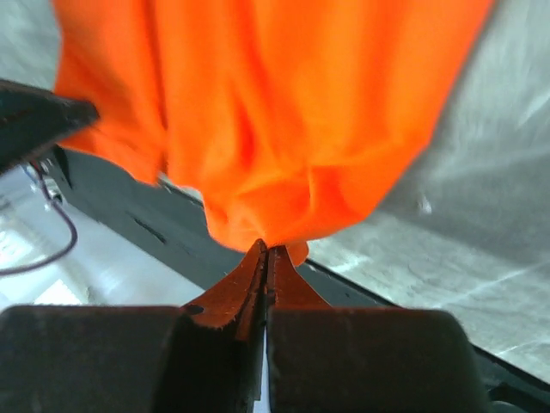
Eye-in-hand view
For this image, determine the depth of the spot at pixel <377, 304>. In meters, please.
roughly 0.200 m
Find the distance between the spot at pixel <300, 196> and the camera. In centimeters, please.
roughly 15.8 cm
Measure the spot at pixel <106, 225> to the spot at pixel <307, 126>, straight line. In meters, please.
roughly 0.322 m
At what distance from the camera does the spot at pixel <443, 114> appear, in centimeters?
roughly 11.9 cm
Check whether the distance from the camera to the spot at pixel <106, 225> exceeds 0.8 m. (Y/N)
N
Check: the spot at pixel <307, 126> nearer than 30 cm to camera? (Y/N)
Y
